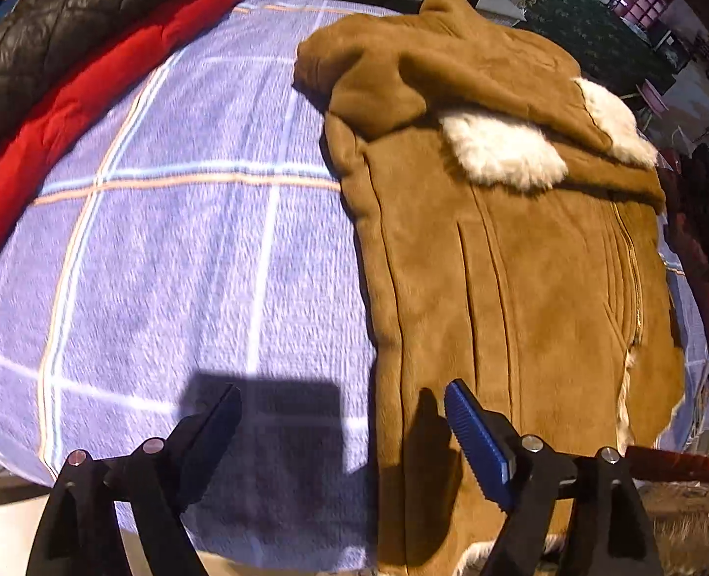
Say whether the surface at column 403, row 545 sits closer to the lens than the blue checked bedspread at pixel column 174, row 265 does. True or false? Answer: true
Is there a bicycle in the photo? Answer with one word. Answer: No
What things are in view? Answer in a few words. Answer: Brown coat, checked cloth, red and dark padded fabric, gripper fingers
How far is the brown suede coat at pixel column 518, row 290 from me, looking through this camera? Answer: 17.1 centimeters
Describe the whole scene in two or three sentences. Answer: A brown coat with cream fleecy trim is laid out on a bluish-purple checked cloth, with red and dark padded fabric at the upper left. Two dark gripper fingers reach in from the bottom edge and cast shadows in bright light. The background at the upper right is dark and cluttered.
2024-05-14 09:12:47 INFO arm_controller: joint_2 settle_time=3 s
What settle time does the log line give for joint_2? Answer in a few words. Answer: 3 s
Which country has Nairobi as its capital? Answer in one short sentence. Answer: Nairobi is the capital of Kenya.
